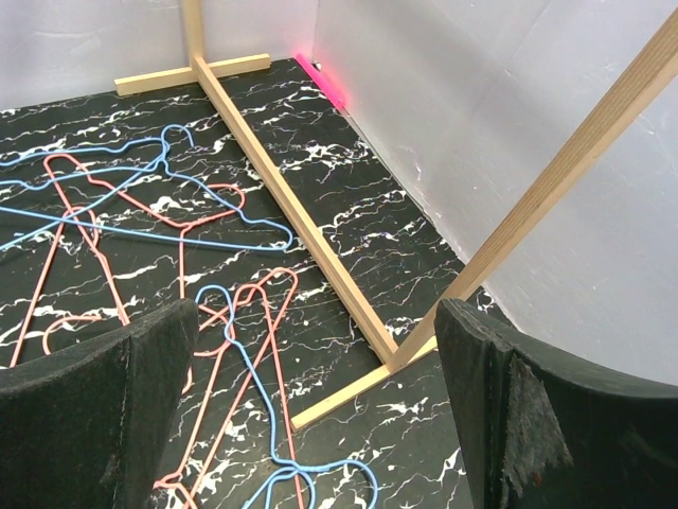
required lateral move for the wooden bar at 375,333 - right
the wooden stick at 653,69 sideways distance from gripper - right by 13.6 centimeters
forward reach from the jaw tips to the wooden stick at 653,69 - 8.0 centimeters
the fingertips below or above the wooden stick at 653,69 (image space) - below
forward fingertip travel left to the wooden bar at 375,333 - 16.1 centimeters
